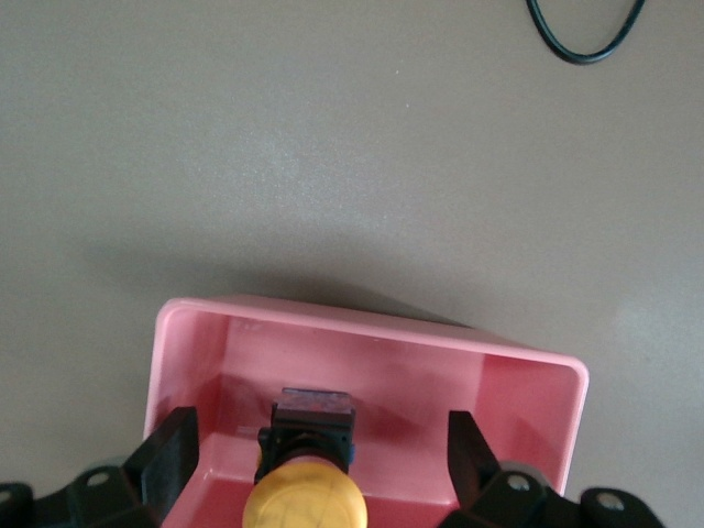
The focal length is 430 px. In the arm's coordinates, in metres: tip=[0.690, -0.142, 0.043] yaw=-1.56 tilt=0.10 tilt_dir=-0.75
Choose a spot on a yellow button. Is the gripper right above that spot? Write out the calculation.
Yellow button: at (306, 501)
Where the gripper would land: (326, 420)
Gap right in the picture ≈ -0.007 m
Gap up in the picture ≈ -0.009 m
Picture right, in the arm's axes = (cos(yaw), sin(yaw)) = (cos(-1.56), sin(-1.56)) = (0.011, -1.000)
Picture up, in the arm's axes = (-sin(yaw), cos(yaw)) = (1.000, 0.011)
Move = gap right · picture right + gap up · picture up = -0.007 · (0.011, -1.000) + (-0.009) · (1.000, 0.011) = (-0.009, 0.007) m
Target = tip + move = (0.690, -0.142) + (-0.009, 0.007) = (0.681, -0.135) m
Distance to move = √((-0.009)² + 0.007²) = 0.011 m
Lined up (within 0.02 m)? 0.011 < 0.02, so yes
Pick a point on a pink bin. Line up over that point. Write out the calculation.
Pink bin: at (363, 327)
Where the gripper would land: (326, 420)
Gap right in the picture ≈ 0.012 m
Gap up in the picture ≈ 0.040 m
Picture right, in the arm's axes = (cos(yaw), sin(yaw)) = (cos(-1.56), sin(-1.56)) = (0.011, -1.000)
Picture up, in the arm's axes = (-sin(yaw), cos(yaw)) = (1.000, 0.011)
Move = gap right · picture right + gap up · picture up = 0.012 · (0.011, -1.000) + 0.040 · (1.000, 0.011) = (0.040, -0.012) m
Target = tip + move = (0.690, -0.142) + (0.040, -0.012) = (0.730, -0.154) m
Distance to move = √(0.040² + (-0.012)²) = 0.042 m
Lined up to begin with (within 0.02 m)? 0.042 ≥ 0.02, so no
